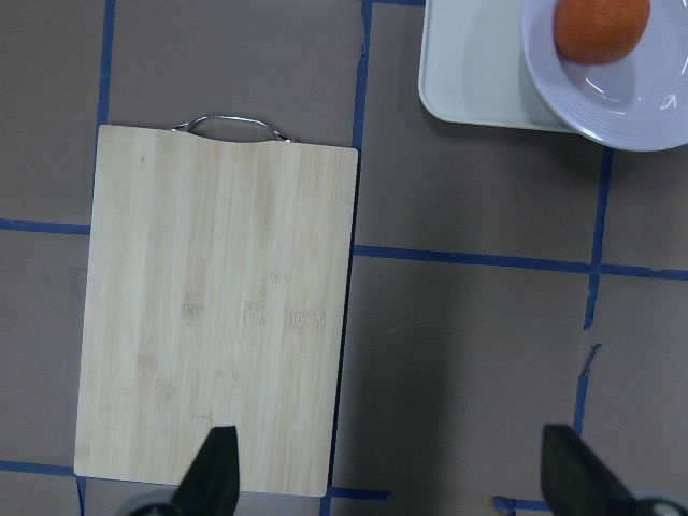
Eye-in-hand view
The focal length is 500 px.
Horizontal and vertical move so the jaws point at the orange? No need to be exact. 19 centimetres right, then 22 centimetres up
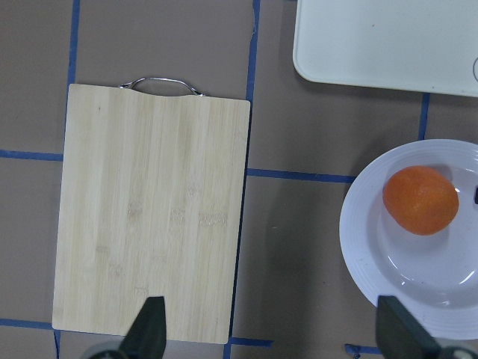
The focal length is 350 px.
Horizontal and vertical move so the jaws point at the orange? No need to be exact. 21 centimetres right, then 1 centimetre up
